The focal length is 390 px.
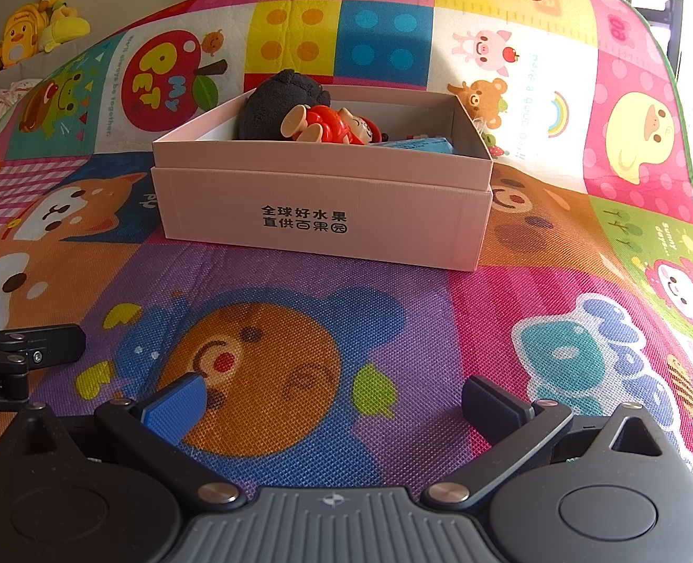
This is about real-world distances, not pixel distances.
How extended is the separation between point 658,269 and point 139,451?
443 millimetres

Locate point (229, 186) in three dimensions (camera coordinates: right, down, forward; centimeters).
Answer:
(-6.8, -5.6, 21.8)

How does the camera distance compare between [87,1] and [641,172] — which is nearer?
[641,172]

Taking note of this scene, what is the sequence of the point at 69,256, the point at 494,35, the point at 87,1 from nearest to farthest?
1. the point at 69,256
2. the point at 494,35
3. the point at 87,1

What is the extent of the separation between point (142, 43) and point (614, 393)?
1.873 ft

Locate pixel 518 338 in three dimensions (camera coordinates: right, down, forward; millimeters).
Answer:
(85, 28, 178)

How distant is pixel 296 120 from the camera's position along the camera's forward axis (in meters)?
0.257

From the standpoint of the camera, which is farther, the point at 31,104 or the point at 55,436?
the point at 31,104

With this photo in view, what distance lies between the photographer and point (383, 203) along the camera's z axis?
0.678 feet

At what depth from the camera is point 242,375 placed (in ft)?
0.529

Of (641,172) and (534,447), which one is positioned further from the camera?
(641,172)

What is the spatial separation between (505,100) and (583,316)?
11.29 inches

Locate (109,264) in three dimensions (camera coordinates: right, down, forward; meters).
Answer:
(-0.155, -0.011, 0.222)

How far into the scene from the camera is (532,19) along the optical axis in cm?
33.1

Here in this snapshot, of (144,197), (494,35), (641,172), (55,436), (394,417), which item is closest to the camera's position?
(55,436)

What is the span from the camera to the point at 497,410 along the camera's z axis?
104mm

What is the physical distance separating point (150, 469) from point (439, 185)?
18.1cm

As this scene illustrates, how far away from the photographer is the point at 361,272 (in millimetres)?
221

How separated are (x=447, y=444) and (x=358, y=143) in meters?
0.217

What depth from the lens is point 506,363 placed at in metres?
0.167

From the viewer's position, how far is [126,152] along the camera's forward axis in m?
0.403

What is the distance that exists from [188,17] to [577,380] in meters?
0.527

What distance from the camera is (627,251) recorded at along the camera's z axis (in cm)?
32.3
